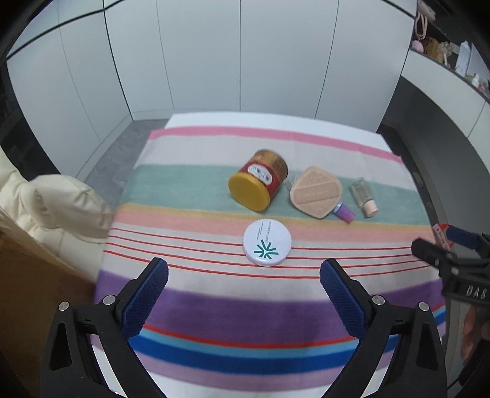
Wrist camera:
As the crow flies, the beige powder puff at [316, 192] to the yellow lid at [249, 192] is 3.4 in.
Comparing the striped cloth with the small purple-capped tube, the object at greater depth is the small purple-capped tube.
The breadth of the white round compact is about 2.2 in.
